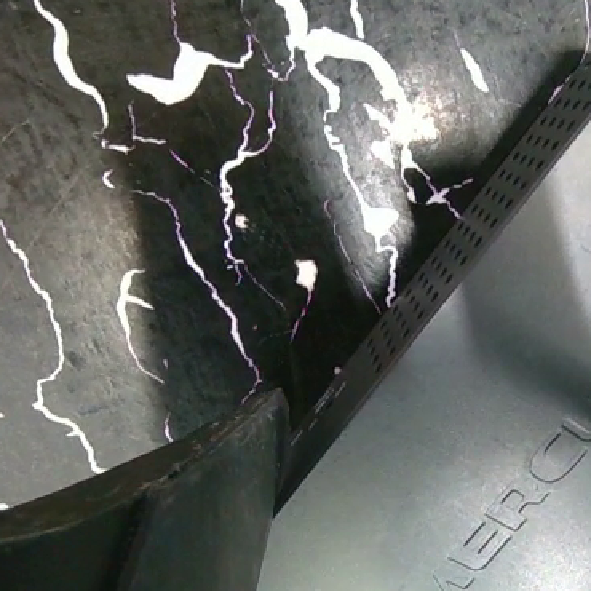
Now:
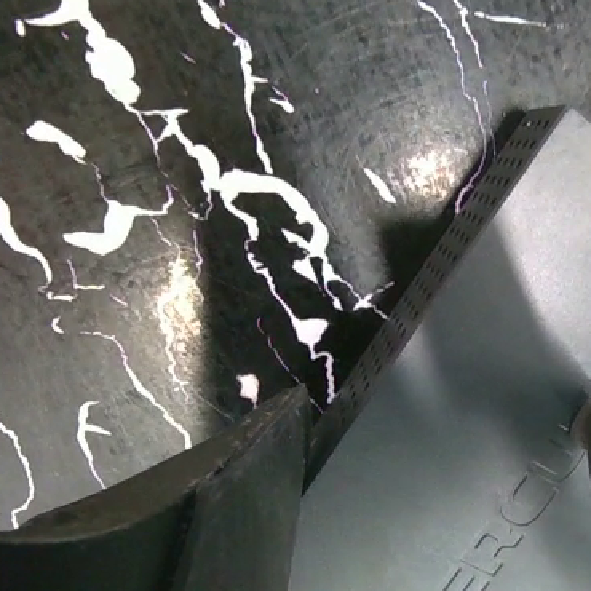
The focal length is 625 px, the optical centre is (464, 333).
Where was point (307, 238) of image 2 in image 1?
[390, 118]
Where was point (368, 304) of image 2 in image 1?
[442, 199]
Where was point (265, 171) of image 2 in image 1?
[356, 35]
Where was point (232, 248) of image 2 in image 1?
[309, 117]
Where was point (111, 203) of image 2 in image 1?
[183, 46]
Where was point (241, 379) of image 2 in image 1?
[299, 264]
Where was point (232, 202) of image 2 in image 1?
[316, 65]
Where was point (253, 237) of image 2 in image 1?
[333, 108]
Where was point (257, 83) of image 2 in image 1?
out of view
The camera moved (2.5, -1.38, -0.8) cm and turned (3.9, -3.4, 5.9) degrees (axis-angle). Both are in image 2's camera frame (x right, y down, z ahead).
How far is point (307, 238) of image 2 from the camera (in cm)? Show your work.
In image 1: (390, 118)
Lens distortion: small
Without the rotation = (390, 118) rotated by (-3.9, 3.4, -5.9) degrees = (410, 172)
Shift in x = 410 - 307 = 103 px
Pixels from centre = 410 - 464 = -54 px
Depth = (focal length * move right - pixels from centre * move ahead) / shift = (625 * 2.5 - (-54) * (-0.8)) / 103 = (1562.5 - 43.2) / 103 = 1519.3 / 103 = 14.8 cm
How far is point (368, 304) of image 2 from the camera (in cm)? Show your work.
In image 1: (442, 199)
Lens distortion: small
Without the rotation = (442, 199) rotated by (-3.9, 3.4, -5.9) degrees = (468, 244)
Shift in x = 468 - 368 = 100 px
Pixels from centre = 468 - 464 = 4 px
Depth = (focal length * move right - pixels from centre * move ahead) / shift = (625 * 2.5 - 4 * (-0.8)) / 100 = (1562.5 - (-3.2)) / 100 = 1565.7 / 100 = 15.7 cm
